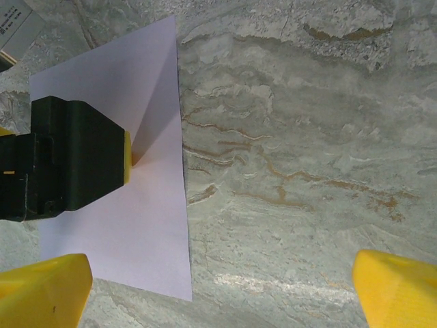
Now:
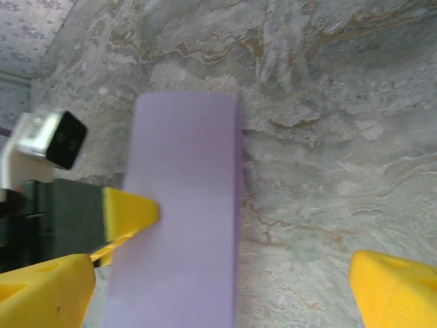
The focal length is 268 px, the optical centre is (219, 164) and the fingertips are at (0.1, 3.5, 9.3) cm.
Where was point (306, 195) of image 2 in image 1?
[349, 140]
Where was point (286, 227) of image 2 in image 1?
[311, 182]
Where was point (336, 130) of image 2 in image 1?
[418, 48]
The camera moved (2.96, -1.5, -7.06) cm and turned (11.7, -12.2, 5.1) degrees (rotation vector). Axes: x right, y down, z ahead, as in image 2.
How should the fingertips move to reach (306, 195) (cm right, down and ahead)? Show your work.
Match in image 1: (349, 140)
Lens distortion: small
With the camera's turn undone = (349, 140) rotated by (-11.7, 12.2, -5.1) degrees = (428, 180)
Shift in x = 428 - 306 = 122 px
Pixels from centre = 428 - 219 = 209 px
Depth = (focal length · move right - pixels from centre · move ahead) / shift = (268 · 2.96 - 209 · (-7.06)) / 122 = (793.28 - (-1475.54)) / 122 = 2268.82 / 122 = 18.6 cm
Right of the camera = (x - centre x) · depth / focal length = (306 - 219) · 18.6 / 268 = 6.0 cm
Down from the camera = (y - centre y) · depth / focal length = (195 - 164) · 18.6 / 268 = 2.2 cm
Offset = (right, down, depth) - fingertips = (6.0, 2.2, 18.6) - (0.1, 3.5, 9.3) = (5.9, -1.3, 9.3) cm
If I closed now, would that point be between the fingertips? no
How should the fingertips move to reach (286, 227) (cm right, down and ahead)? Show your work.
Match in image 1: (311, 182)
Lens distortion: small
With the camera's turn undone = (311, 182) rotated by (-11.7, 12.2, -5.1) degrees = (390, 231)
Shift in x = 390 - 286 = 104 px
Pixels from centre = 390 - 219 = 171 px
Depth = (focal length · move right - pixels from centre · move ahead) / shift = (268 · 2.96 - 171 · (-7.06)) / 104 = (793.28 - (-1207.26)) / 104 = 2000.54 / 104 = 19.2 cm
Right of the camera = (x - centre x) · depth / focal length = (286 - 219) · 19.2 / 268 = 4.8 cm
Down from the camera = (y - centre y) · depth / focal length = (227 - 164) · 19.2 / 268 = 4.5 cm
Offset = (right, down, depth) - fingertips = (4.8, 4.5, 19.2) - (0.1, 3.5, 9.3) = (4.7, 1.0, 9.9) cm
If I closed now, would that point be between the fingertips? no
